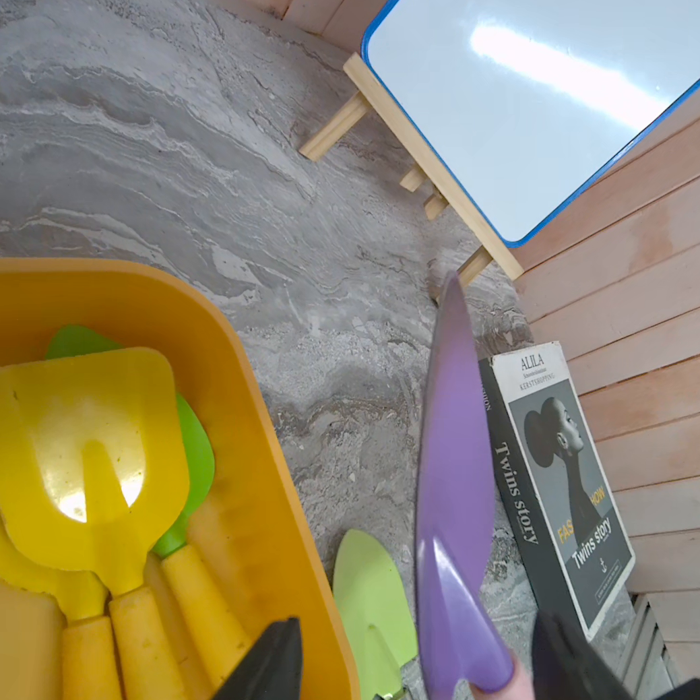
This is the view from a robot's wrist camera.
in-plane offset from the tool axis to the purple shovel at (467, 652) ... 0.5 inches right and 1.0 inches down
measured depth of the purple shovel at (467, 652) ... 4.7 inches
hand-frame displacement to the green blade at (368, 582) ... 1.3 inches left, 6.6 inches down and 6.1 inches forward
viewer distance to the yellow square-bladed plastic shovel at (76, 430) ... 7.6 inches
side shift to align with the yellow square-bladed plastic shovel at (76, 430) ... 5.7 inches left
